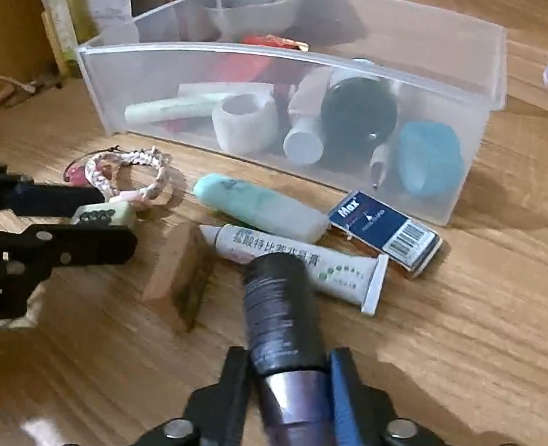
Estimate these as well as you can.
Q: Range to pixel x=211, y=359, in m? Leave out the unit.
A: 0.133
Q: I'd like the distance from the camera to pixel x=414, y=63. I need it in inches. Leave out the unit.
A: 10.3
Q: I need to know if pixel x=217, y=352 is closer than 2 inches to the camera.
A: No.
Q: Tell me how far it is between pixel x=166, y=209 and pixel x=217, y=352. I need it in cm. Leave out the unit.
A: 9.2
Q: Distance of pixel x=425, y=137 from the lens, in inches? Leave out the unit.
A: 5.6
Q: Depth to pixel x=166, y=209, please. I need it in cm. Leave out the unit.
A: 19.7
